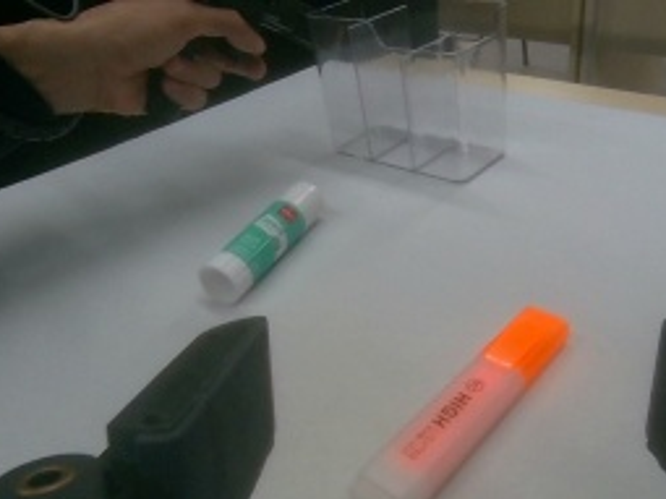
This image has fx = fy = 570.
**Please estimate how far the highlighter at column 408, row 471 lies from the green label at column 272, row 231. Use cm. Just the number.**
18.1

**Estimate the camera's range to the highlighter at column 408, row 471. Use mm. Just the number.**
197

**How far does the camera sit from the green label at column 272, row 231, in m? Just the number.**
0.325

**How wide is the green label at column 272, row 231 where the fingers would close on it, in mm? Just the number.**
23

